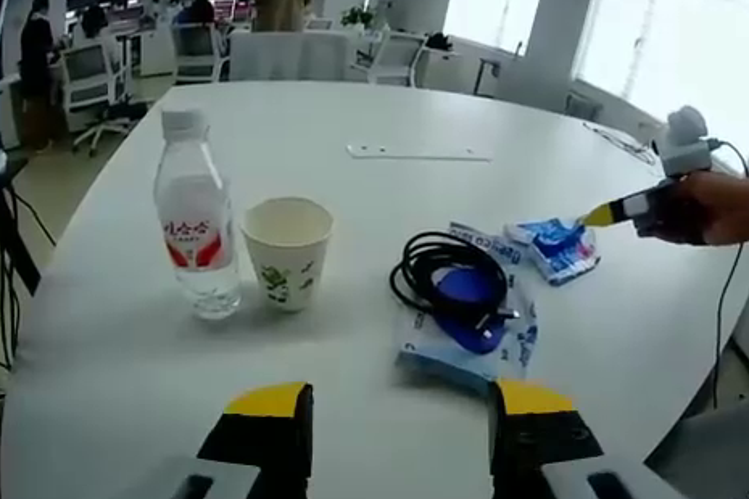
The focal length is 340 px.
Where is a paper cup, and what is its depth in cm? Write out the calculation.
Pixel: (285, 230)
Edges: (269, 303), (294, 198)
Span in pixels = sqrt((294 - 269)**2 + (303 - 198)**2) = 108 px
Actual span ~ 9.1 cm
Distance = focal length * actual span / span in pixels = 340 * 9.1 / 108 = 28.6 cm
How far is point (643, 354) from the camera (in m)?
0.302
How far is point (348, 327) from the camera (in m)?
0.280
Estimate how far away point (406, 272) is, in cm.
31.2
